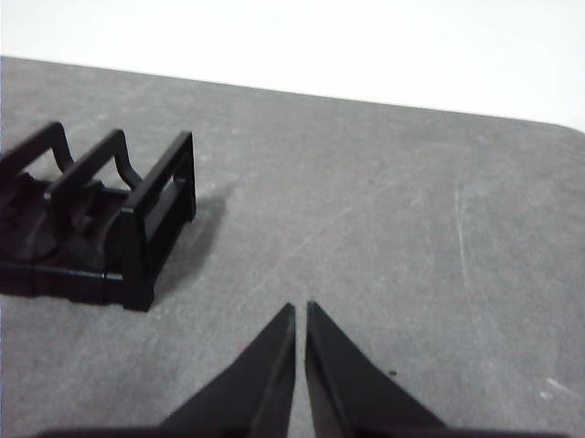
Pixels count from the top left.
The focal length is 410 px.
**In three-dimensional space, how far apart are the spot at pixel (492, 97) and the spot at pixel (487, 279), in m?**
Just about 0.468 m.

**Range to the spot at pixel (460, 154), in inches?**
Around 21.7 in.

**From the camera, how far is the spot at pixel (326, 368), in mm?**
It's 83 mm away.

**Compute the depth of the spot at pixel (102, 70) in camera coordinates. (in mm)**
Depth: 683 mm.

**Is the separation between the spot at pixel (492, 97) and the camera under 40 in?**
yes

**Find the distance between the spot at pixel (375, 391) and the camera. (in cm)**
Somewhere near 7.4 cm.

